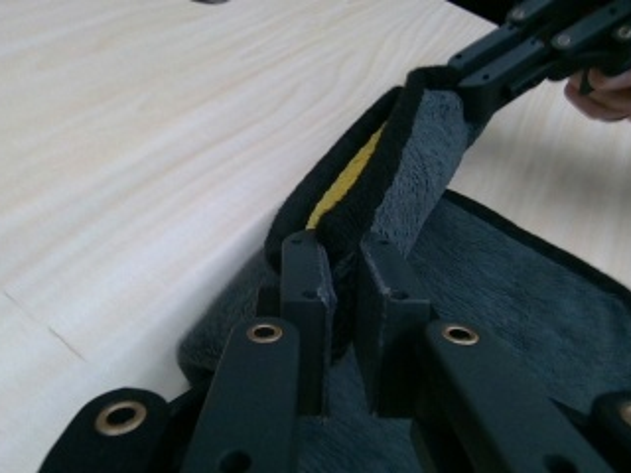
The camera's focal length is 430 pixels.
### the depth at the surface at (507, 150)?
approx. 33.1cm

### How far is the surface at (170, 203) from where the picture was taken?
approx. 21.8cm

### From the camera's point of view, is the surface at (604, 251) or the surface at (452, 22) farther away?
the surface at (452, 22)

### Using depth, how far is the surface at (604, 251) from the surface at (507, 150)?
approx. 9.8cm

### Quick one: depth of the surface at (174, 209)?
approx. 21.6cm

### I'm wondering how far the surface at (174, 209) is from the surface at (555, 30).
approx. 20.7cm

